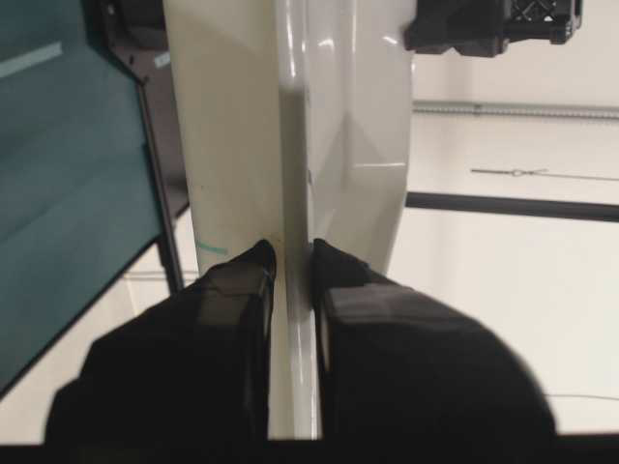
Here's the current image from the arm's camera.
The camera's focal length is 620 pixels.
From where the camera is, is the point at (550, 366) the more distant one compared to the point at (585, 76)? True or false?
true
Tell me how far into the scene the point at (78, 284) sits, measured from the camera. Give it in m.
It's about 0.74 m away.
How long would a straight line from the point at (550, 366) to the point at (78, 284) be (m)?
They're about 1.35 m apart.
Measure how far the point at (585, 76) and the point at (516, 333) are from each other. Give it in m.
About 0.69 m.
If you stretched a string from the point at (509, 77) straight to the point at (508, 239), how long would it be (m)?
Roughly 0.42 m.
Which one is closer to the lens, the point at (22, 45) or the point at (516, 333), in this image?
The point at (22, 45), I think.
